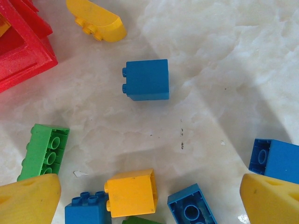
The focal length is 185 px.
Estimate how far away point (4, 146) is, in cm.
21.0
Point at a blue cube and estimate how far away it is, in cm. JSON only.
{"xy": [147, 79], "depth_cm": 16.6}
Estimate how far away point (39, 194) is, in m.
0.08
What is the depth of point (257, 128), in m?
0.18
